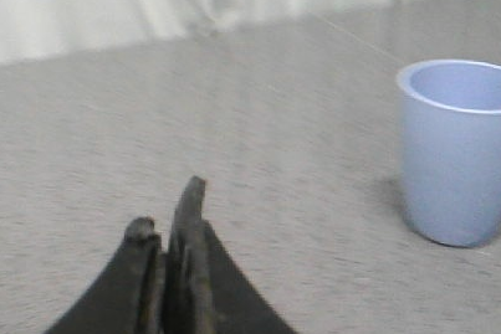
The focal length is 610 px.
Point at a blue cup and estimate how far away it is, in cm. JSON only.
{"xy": [466, 145], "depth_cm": 35.5}
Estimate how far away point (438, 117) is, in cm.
35.7
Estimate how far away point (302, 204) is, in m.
0.46
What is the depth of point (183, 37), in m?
0.79
